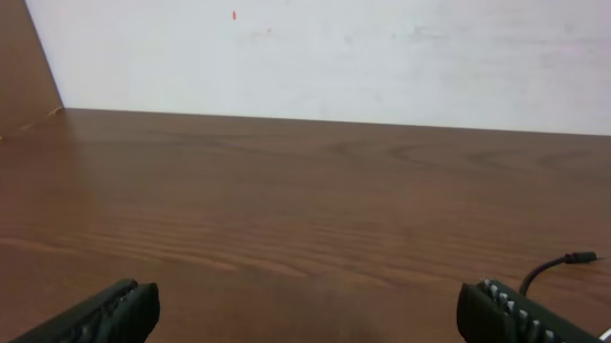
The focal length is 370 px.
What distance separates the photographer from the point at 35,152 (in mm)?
538

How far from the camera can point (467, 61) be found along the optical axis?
1.786 ft

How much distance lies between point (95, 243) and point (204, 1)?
15.27 inches

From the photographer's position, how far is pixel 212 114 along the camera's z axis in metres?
0.654

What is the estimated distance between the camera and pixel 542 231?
14.75 inches

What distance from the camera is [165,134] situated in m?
0.587

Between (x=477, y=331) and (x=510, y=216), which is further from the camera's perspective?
(x=510, y=216)

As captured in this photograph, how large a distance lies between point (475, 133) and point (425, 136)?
84 millimetres

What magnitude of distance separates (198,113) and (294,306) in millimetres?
455

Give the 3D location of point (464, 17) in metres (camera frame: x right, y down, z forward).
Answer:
(0.227, -0.221, 0.516)

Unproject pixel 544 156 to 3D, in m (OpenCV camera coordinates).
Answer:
(0.340, -0.021, 0.512)

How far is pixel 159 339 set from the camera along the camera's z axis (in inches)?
10.86

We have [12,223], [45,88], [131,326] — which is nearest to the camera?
[131,326]

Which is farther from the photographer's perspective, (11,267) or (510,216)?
(510,216)

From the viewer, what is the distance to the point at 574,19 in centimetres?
49.6

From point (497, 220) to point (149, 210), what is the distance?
1.264ft

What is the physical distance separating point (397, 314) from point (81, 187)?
401 millimetres

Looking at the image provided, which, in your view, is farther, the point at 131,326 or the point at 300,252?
the point at 300,252

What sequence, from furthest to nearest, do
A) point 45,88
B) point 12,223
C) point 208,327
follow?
point 45,88, point 12,223, point 208,327

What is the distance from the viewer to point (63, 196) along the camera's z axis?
0.440 metres

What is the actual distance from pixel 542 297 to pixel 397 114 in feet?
1.194

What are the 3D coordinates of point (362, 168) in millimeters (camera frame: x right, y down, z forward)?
(77, -5, 490)

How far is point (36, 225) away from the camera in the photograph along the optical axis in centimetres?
39.2
